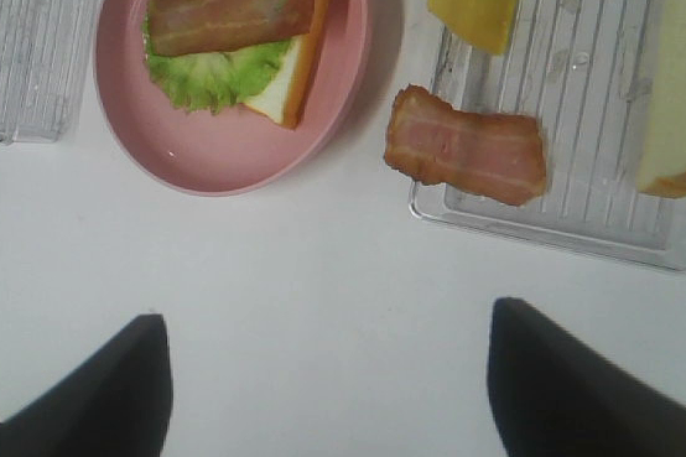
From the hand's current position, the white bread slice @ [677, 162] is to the right.
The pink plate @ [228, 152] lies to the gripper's left.
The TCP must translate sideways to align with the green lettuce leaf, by 70 mm to the left.
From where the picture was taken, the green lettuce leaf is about 403 mm away.
